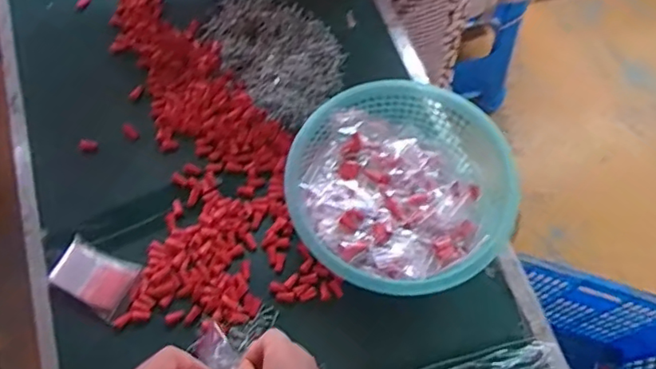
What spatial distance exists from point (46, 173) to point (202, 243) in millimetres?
252

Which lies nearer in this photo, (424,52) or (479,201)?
(479,201)

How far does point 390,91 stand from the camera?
2.456 ft

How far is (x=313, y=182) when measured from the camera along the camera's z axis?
2.404 feet

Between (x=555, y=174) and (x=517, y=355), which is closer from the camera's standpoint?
(x=517, y=355)

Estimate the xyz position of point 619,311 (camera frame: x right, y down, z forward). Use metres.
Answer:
(0.646, 0.282, 1.266)

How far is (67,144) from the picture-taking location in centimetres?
81.5

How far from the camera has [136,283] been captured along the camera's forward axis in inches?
28.50

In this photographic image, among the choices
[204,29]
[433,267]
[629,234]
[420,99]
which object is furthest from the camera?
[629,234]

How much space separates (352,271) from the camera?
2.196 ft

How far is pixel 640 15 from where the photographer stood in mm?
1846

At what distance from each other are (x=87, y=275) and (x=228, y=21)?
1.435ft

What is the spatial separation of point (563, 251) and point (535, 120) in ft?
1.30

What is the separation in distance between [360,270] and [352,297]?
74mm

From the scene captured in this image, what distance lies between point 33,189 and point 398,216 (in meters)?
0.50

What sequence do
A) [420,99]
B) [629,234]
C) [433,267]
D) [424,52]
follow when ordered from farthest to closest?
[629,234]
[424,52]
[420,99]
[433,267]

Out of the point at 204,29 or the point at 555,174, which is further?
the point at 555,174

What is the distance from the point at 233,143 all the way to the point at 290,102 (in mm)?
99

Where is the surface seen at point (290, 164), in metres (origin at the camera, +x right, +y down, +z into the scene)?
(-0.046, -0.024, 0.698)

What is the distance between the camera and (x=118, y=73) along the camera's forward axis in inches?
34.18

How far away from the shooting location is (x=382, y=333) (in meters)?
0.72

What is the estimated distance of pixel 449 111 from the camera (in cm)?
77.3

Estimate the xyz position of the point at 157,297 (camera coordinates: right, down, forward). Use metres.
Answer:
(-0.215, 0.142, 0.721)
